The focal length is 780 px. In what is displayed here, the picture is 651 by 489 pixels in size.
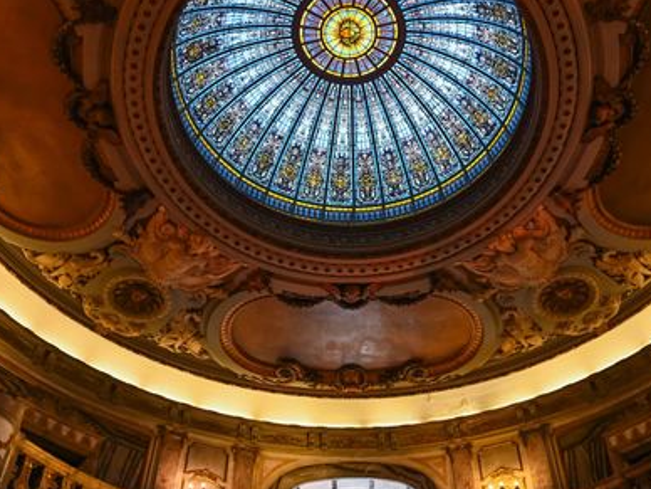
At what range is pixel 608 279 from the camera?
45.3ft

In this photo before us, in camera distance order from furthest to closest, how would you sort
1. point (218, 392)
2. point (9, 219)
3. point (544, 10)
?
1. point (218, 392)
2. point (9, 219)
3. point (544, 10)

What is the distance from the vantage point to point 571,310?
14.3 metres

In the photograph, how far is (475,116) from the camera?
13.9 m

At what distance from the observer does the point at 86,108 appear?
38.3 ft

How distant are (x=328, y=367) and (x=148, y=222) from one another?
4871mm

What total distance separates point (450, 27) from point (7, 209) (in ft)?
26.6

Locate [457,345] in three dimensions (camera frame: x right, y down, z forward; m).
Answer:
(2.59, 1.98, 15.17)

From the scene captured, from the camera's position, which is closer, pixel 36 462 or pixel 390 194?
pixel 36 462

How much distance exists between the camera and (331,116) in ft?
48.6

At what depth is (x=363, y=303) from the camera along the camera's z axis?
14.2 metres

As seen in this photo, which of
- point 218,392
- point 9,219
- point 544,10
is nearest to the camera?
point 544,10

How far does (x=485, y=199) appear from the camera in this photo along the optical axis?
42.5 ft

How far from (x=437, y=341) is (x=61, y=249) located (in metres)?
7.17

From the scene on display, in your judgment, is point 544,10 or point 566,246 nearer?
point 544,10

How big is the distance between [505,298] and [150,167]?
6.76 meters

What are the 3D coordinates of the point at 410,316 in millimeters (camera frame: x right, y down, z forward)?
(1623, 1380, 14782)

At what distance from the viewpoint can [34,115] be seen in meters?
12.2

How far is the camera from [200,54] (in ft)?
44.1

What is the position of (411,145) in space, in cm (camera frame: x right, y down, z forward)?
(163, -186, 1465)

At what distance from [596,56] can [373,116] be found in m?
4.74

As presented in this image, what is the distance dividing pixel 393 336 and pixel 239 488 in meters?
4.06

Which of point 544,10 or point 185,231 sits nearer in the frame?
point 544,10
